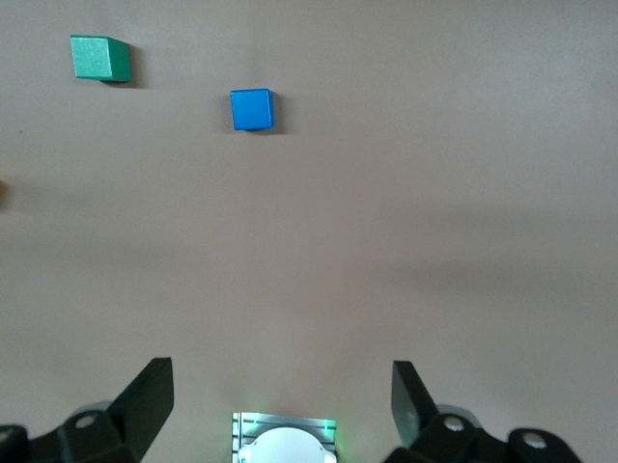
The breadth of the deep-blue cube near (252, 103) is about 5.3 centimeters.
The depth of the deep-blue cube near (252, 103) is 48.4 centimeters.
